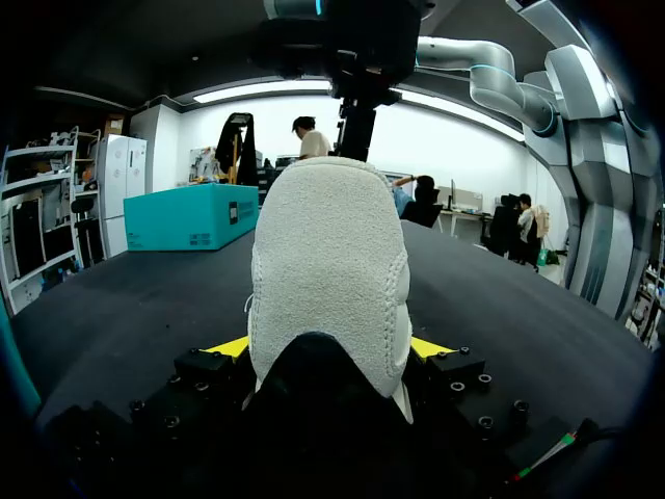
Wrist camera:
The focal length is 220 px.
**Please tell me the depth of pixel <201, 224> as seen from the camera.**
Its depth is about 0.396 m.

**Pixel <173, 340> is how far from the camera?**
Maybe 0.142 m.

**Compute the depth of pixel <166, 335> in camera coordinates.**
Around 0.145 m.

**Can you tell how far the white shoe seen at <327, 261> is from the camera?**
Somewhere near 0.069 m.

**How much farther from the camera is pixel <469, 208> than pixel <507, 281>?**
Close to 2.880 m.

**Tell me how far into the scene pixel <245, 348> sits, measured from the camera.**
It's about 0.087 m away.

